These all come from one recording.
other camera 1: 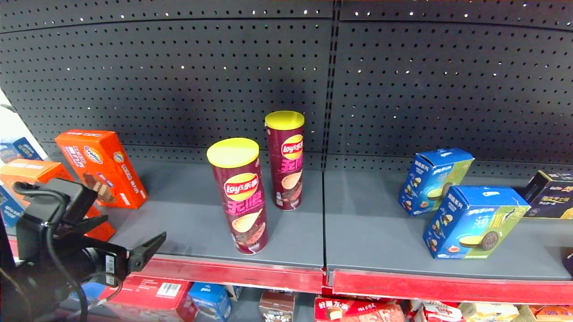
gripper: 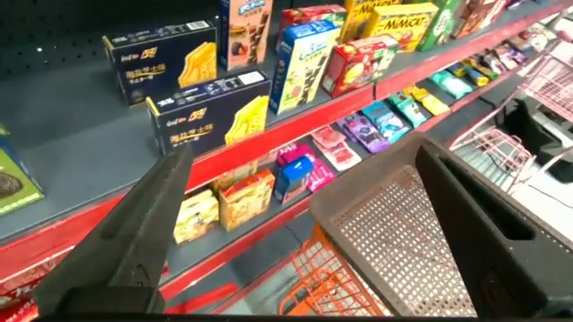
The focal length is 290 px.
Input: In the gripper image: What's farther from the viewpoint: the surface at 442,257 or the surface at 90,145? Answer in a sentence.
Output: My answer is the surface at 442,257.
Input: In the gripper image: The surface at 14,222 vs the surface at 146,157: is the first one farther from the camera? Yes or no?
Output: no
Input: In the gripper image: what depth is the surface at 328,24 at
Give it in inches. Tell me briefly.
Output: Roughly 17.9 inches.
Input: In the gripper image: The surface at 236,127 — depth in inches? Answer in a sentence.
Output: The camera is 17.4 inches from the surface at 236,127.
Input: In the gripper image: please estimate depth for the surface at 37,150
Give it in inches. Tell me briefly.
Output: Depth: 16.4 inches.
